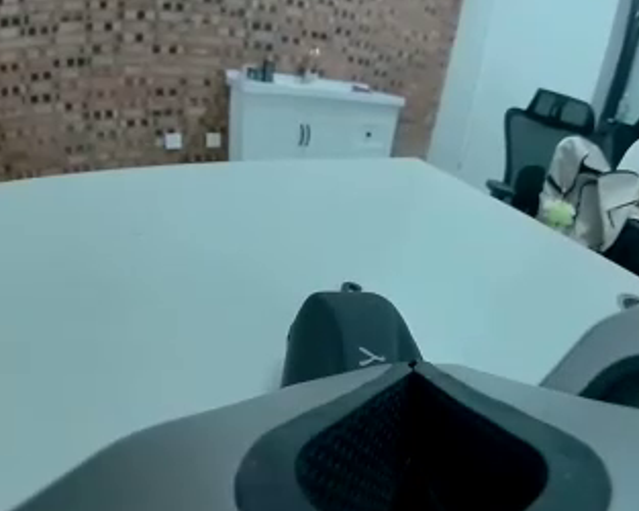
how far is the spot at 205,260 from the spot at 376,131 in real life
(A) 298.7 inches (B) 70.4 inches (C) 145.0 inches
B

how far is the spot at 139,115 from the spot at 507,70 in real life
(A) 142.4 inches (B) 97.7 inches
B

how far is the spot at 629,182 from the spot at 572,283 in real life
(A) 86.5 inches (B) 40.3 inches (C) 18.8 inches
B

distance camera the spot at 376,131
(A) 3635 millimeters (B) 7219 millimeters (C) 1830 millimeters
C

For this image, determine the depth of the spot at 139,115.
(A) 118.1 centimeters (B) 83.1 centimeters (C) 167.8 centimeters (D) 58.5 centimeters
C

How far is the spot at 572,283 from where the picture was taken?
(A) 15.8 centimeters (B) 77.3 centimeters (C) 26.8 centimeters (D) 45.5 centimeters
C

